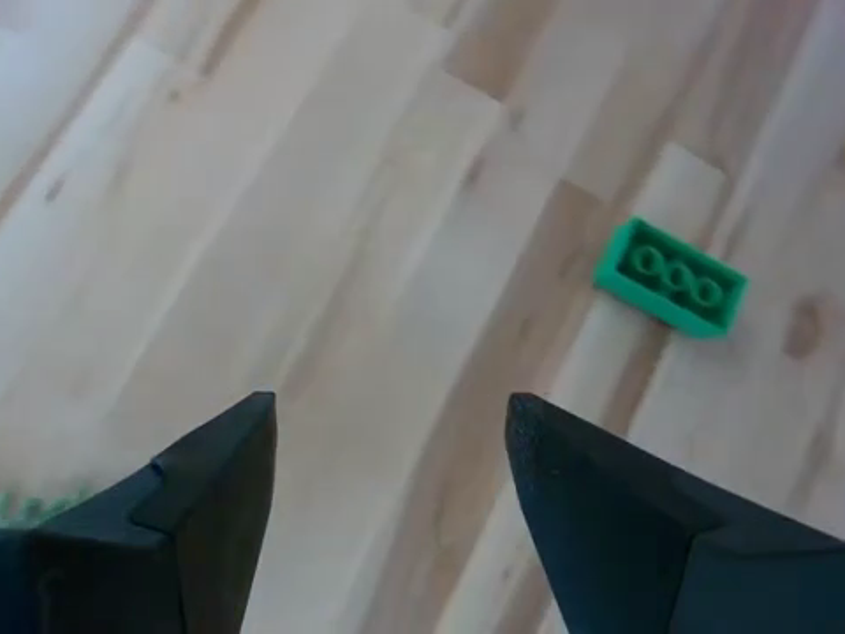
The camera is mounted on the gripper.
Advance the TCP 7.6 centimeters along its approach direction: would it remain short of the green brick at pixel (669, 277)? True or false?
true
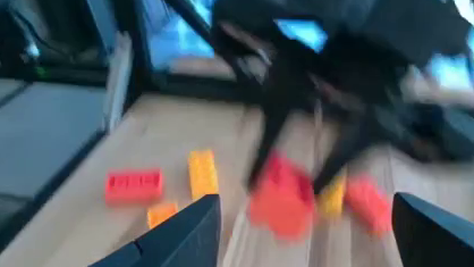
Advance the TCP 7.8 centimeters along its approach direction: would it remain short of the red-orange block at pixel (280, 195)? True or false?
true
